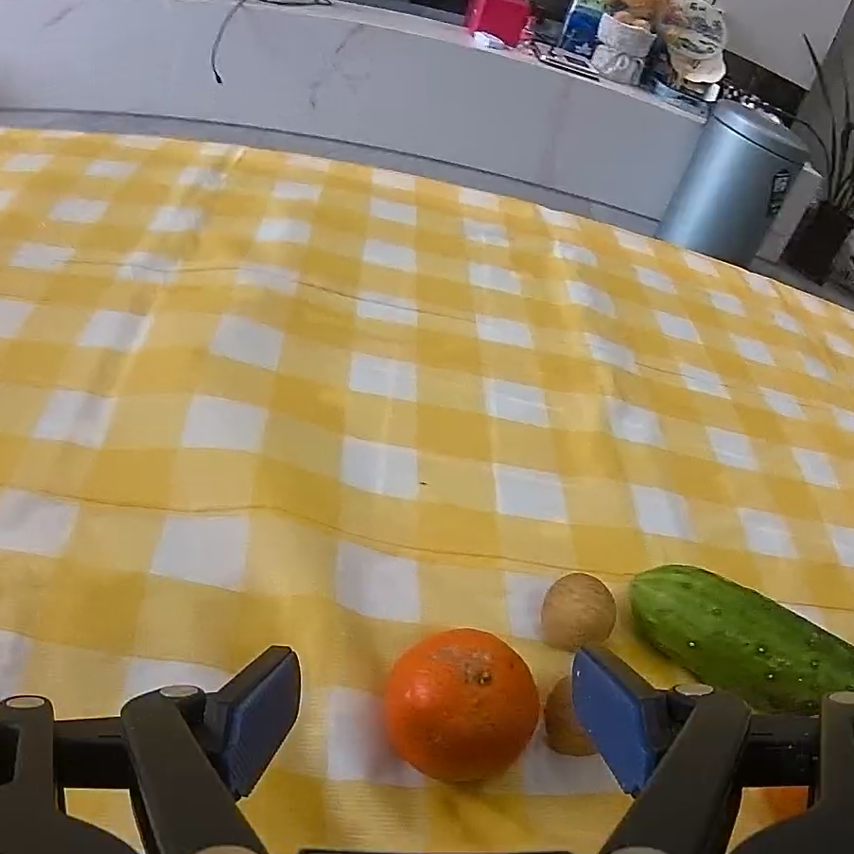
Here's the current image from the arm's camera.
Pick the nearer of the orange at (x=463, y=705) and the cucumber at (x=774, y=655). It looks like the orange is nearer.
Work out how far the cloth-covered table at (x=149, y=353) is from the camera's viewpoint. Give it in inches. Approximately 11.0 in.
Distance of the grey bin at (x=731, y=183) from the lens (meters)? I'd estimate 1.379 m.
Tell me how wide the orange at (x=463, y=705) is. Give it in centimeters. About 4.4 cm.
